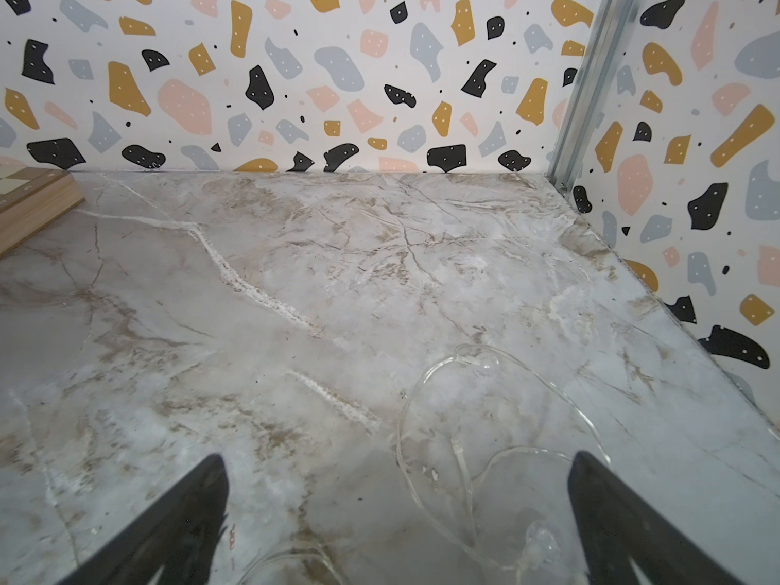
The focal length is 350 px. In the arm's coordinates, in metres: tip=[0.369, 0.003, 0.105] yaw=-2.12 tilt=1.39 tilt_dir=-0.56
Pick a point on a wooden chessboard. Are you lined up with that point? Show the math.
Wooden chessboard: at (3, 210)
Where the gripper would land if it went straight down: (388, 579)
Error right in the image ≈ -0.326 m
Error up in the image ≈ 0.209 m
Image right, in the arm's axes = (cos(yaw), sin(yaw)) = (cos(-2.12), sin(-2.12)) = (-0.522, -0.853)
Image up, in the arm's axes = (-sin(yaw), cos(yaw)) = (0.853, -0.522)
Move = error right * image right + error up * image up = -0.326 * (-0.522, -0.853) + 0.209 * (0.853, -0.522) = (0.348, 0.169) m
New position = tip + move = (0.369, 0.003) + (0.348, 0.169) = (0.717, 0.172) m
Length of the move = sqrt(0.348^2 + 0.169^2) = 0.387 m
Lined up (within 0.02 m)? 0.387 >= 0.02, so no
